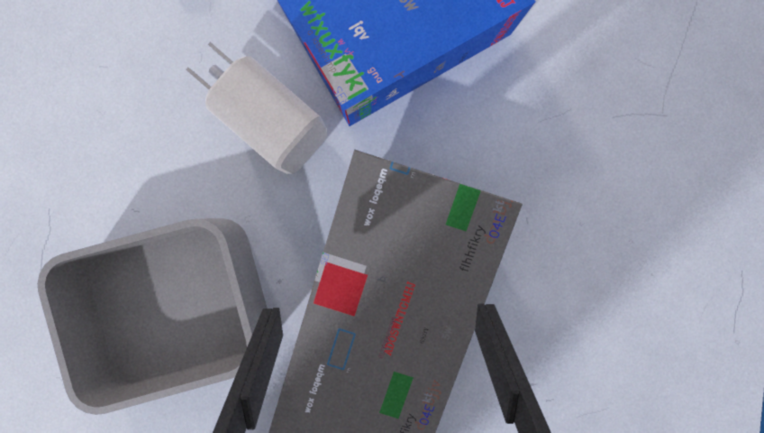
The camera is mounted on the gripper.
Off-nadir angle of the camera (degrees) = 1
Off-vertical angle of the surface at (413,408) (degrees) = 81
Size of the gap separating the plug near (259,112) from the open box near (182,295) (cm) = 3.1
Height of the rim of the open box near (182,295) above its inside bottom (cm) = 2.3
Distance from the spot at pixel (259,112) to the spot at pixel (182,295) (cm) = 8.9
